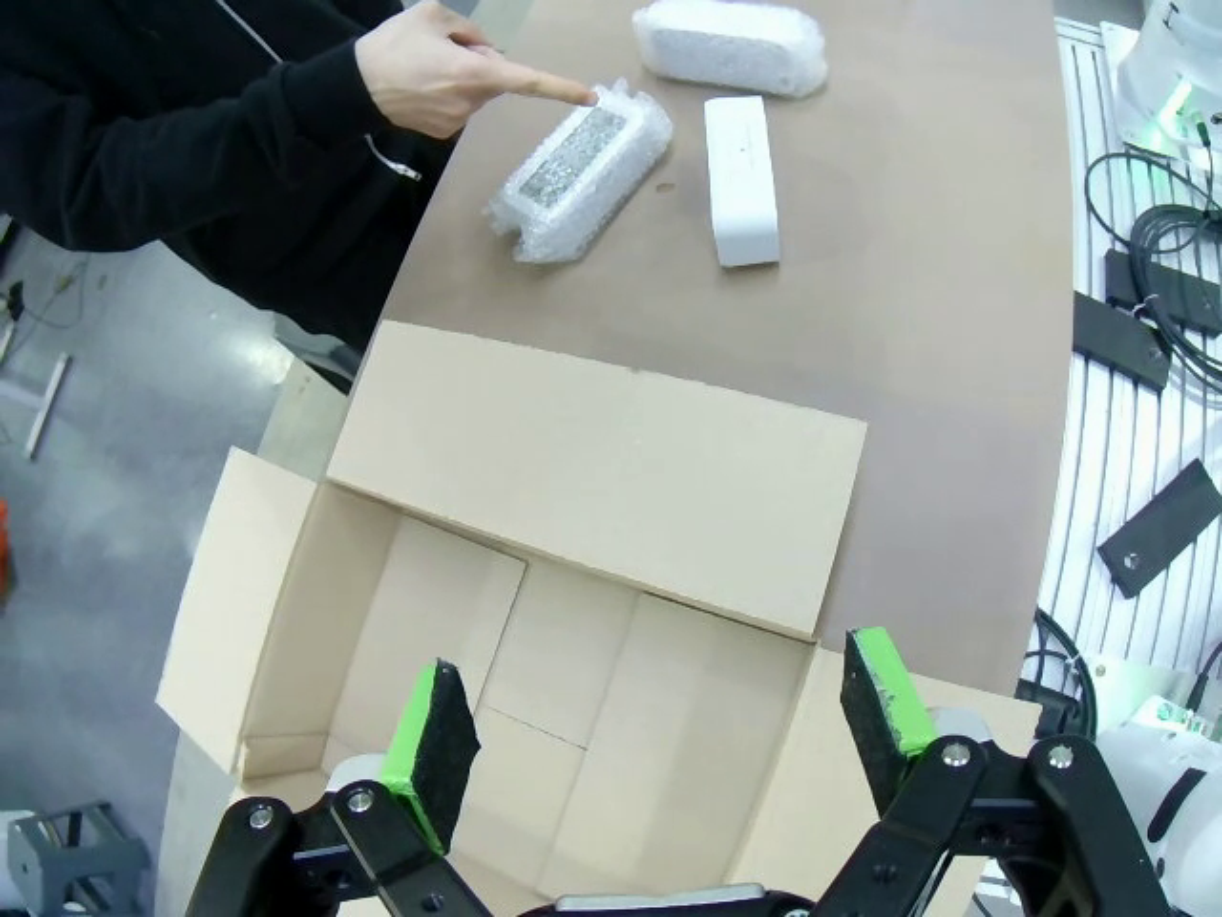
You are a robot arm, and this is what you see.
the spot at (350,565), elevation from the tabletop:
5 centimeters
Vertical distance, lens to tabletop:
49 centimeters
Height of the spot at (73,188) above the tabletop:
29 centimeters
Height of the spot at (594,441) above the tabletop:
11 centimeters
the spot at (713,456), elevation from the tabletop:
11 centimeters
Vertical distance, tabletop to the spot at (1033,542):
0 centimeters
